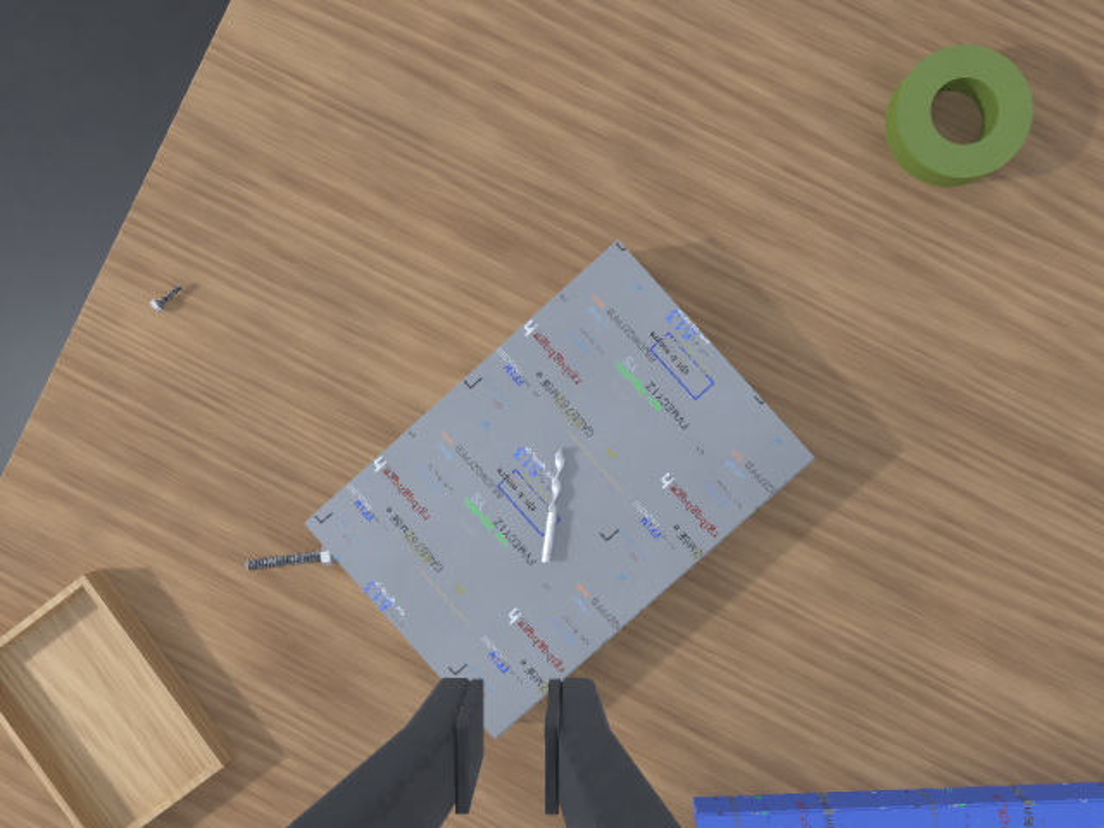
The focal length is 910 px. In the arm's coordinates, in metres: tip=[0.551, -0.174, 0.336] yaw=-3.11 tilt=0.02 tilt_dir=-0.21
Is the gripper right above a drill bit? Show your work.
Drill bit: pixel (552, 509)
Spot straight below the gripper: (569, 511)
Gap right in the image ≈ -0.008 m
Gap up in the image ≈ 0.001 m
Image right, in the arm's axes = (cos(yaw), sin(yaw)) = (cos(-3.11), sin(-3.11)) = (-1.000, -0.032)
Image up, in the arm's axes = (-sin(yaw), cos(yaw)) = (0.032, -1.000)
Move = gap right * image right + gap up * image up = -0.008 * (-1.000, -0.032) + 0.001 * (0.032, -1.000) = (0.008, -0.001) m
Target = tip + move = (0.551, -0.174) + (0.008, -0.001) = (0.559, -0.175) m
Distance to move = sqrt(0.008^2 + (-0.001)^2) = 0.008 m
Lined up (within 0.02 m)? 0.008 < 0.02, so yes
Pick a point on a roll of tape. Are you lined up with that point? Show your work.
Roll of tape: pixel (992, 100)
Spot straight below the gripper: (569, 511)
Gap right in the image ≈ 0.203 m
Gap up in the image ≈ 0.197 m
Image right, in the arm's axes = (cos(yaw), sin(yaw)) = (cos(-3.11), sin(-3.11)) = (-1.000, -0.032)
Image up, in the arm's axes = (-sin(yaw), cos(yaw)) = (0.032, -1.000)
Move = gap right * image right + gap up * image up = 0.203 * (-1.000, -0.032) + 0.197 * (0.032, -1.000) = (-0.197, -0.203) m
Target = tip + move = (0.551, -0.174) + (-0.197, -0.203) = (0.354, -0.377) m
Distance to move = sqrt((-0.197)^2 + (-0.203)^2) = 0.283 m
Lined up (within 0.02 m)? 0.283 >= 0.02, so no
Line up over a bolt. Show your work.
Bolt: pixel (292, 559)
Spot straight below the gripper: (569, 511)
Gap right in the image ≈ -0.142 m
Gap up in the image ≈ -0.028 m
Image right, in the arm's axes = (cos(yaw), sin(yaw)) = (cos(-3.11), sin(-3.11)) = (-1.000, -0.032)
Image up, in the arm's axes = (-sin(yaw), cos(yaw)) = (0.032, -1.000)
Move = gap right * image right + gap up * image up = -0.142 * (-1.000, -0.032) + (-0.028) * (0.032, -1.000) = (0.141, 0.033) m
Target = tip + move = (0.551, -0.174) + (0.141, 0.033) = (0.692, -0.141) m
Distance to move = sqrt(0.141^2 + 0.033^2) = 0.145 m
Already lined up (within 0.02 m)? 0.145 >= 0.02, so no
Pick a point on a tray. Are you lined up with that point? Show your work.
Tray: pixel (102, 709)
Spot straight below the gripper: (569, 511)
Gap right in the image ≈ -0.244 m
Gap up in the image ≈ -0.107 m
Image right, in the arm's axes = (cos(yaw), sin(yaw)) = (cos(-3.11), sin(-3.11)) = (-1.000, -0.032)
Image up, in the arm's axes = (-sin(yaw), cos(yaw)) = (0.032, -1.000)
Move = gap right * image right + gap up * image up = -0.244 * (-1.000, -0.032) + (-0.107) * (0.032, -1.000) = (0.241, 0.115) m
Target = tip + move = (0.551, -0.174) + (0.241, 0.115) = (0.792, -0.059) m
Distance to move = sqrt(0.241^2 + 0.115^2) = 0.267 m
Lined up (within 0.02 m)? 0.267 >= 0.02, so no
